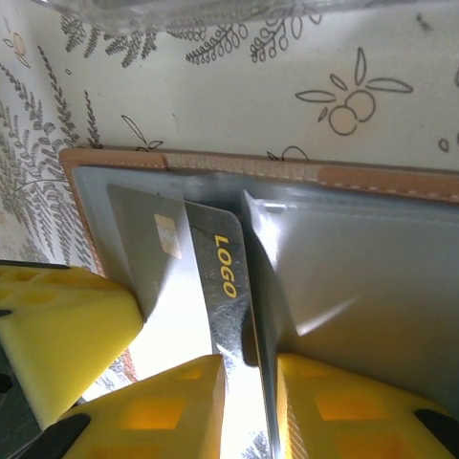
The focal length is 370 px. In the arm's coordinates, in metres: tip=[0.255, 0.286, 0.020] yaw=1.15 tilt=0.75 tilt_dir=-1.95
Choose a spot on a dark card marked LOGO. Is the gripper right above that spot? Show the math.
Dark card marked LOGO: pixel (227, 276)
Going straight down, the gripper lands at: (261, 362)
Gap right in the image: about -0.010 m
Gap up in the image: about 0.023 m
Image right, in the arm's axes = (cos(yaw), sin(yaw)) = (cos(1.15), sin(1.15)) = (0.408, 0.913)
Image up, in the arm's axes = (-sin(yaw), cos(yaw)) = (-0.913, 0.408)
Move = gap right * image right + gap up * image up = -0.010 * (0.408, 0.913) + 0.023 * (-0.913, 0.408) = (-0.025, 0.000) m
New position = tip + move = (0.255, 0.286) + (-0.025, 0.000) = (0.230, 0.286) m
Distance to move = sqrt((-0.025)^2 + 0.000^2) = 0.025 m
Lined up (within 0.02 m)? 0.025 >= 0.02, so no
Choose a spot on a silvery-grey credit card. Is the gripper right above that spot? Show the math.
Silvery-grey credit card: pixel (142, 239)
Going straight down, the gripper lands at: (261, 362)
Gap right in the image: about -0.045 m
Gap up in the image: about 0.022 m
Image right, in the arm's axes = (cos(yaw), sin(yaw)) = (cos(1.15), sin(1.15)) = (0.408, 0.913)
Image up, in the arm's axes = (-sin(yaw), cos(yaw)) = (-0.913, 0.408)
Move = gap right * image right + gap up * image up = -0.045 * (0.408, 0.913) + 0.022 * (-0.913, 0.408) = (-0.038, -0.032) m
New position = tip + move = (0.255, 0.286) + (-0.038, -0.032) = (0.217, 0.254) m
Distance to move = sqrt((-0.038)^2 + (-0.032)^2) = 0.050 m
Lined up (within 0.02 m)? 0.050 >= 0.02, so no
